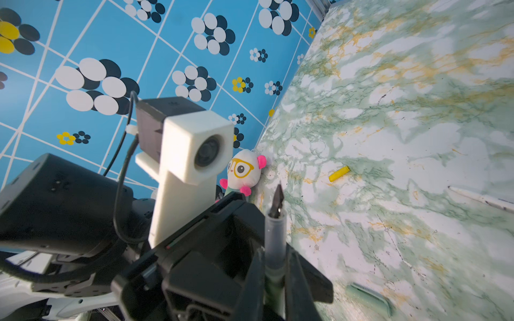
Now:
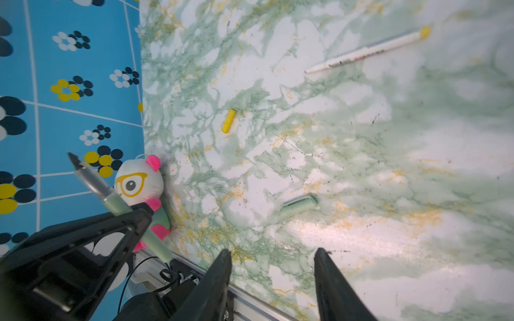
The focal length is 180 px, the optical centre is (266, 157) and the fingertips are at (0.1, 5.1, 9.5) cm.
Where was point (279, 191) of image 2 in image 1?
[355, 268]
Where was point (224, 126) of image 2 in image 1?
[332, 175]
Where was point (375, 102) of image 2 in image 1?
out of view
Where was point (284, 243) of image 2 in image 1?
[333, 316]
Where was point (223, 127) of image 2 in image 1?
[330, 174]
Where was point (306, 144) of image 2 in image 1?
[409, 252]
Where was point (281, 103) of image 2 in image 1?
[402, 196]
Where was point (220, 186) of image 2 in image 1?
[301, 218]
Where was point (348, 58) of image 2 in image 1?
out of view
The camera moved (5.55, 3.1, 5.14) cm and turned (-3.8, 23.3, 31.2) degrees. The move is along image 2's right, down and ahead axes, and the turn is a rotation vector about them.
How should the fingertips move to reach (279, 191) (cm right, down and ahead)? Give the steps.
In image 1: (355, 268)
Lens distortion: small, but non-square pixels can throw off triangulation
Estimated depth: about 27.8 cm
Right of the camera: about 2.0 cm
Down from the camera: about 4.9 cm
Offset = (right, down, depth) - fingertips = (2.0, 4.9, 27.8) - (0.1, 5.1, 9.5) = (1.9, -0.2, 18.3) cm
Is that point where the fingertips would close? no
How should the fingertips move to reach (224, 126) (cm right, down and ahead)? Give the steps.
In image 1: (332, 175)
Lens distortion: small
Corrected for the turn = (332, 175) rotated by (3.8, -23.3, -31.2) degrees = (256, 147)
Disparity in x = 256 - 224 = 32 px
Pixels from centre = 256 - 266 = -10 px
Depth = (focal length * move right - pixels from centre * move ahead) / disparity = (180 * 5.55 - (-10) * 5.14) / 32 = (999 - (-51.4)) / 32 = 1050.4 / 32 = 32.8 cm
Right of the camera: about -7.7 cm
Down from the camera: about -5.2 cm
Offset = (right, down, depth) - fingertips = (-7.7, -5.2, 32.8) - (0.1, 5.1, 9.5) = (-7.8, -10.3, 23.3) cm
Is that point where the fingertips would close? no
